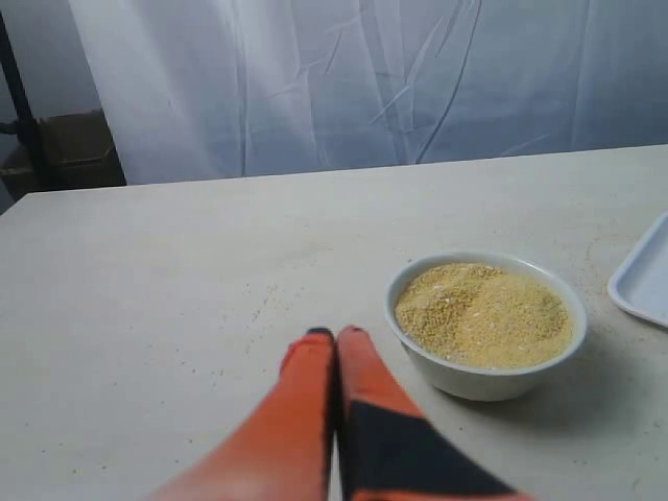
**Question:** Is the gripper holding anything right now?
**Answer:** No, the gripper doesn't appear to be holding anything.

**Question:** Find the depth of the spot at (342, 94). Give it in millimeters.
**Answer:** 768 millimetres

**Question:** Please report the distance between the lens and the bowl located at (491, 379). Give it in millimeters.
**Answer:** 292 millimetres

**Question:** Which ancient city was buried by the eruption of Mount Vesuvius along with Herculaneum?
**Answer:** Pompeii was buried by the eruption along with Herculaneum.

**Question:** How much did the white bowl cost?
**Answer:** I can't tell the bowl's price from a photo.

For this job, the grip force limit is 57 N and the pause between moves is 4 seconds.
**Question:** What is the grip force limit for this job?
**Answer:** 57 N

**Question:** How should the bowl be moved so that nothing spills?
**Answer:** Slowly, keeping it level

